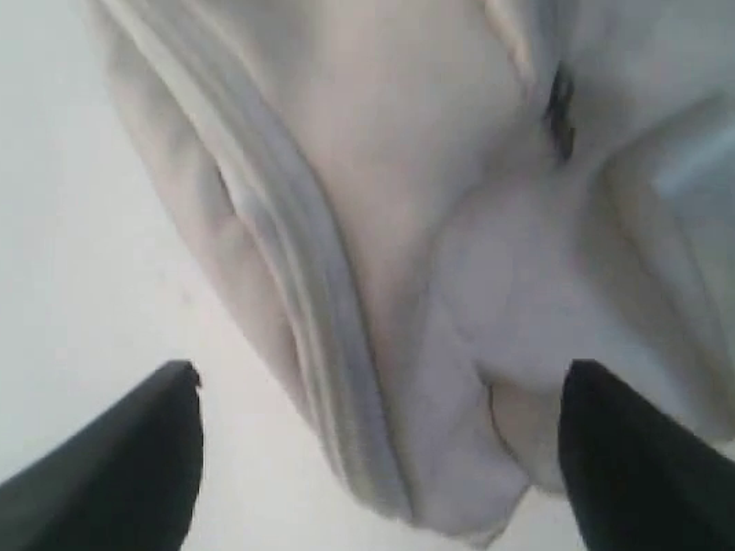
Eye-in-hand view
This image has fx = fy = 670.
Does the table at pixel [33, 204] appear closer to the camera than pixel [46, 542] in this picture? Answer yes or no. No
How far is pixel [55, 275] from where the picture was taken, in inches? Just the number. 13.9
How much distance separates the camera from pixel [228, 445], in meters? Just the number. 0.330
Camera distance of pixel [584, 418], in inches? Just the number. 4.3
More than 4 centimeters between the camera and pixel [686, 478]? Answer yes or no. Yes
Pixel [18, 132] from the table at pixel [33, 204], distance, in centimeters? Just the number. 4.1
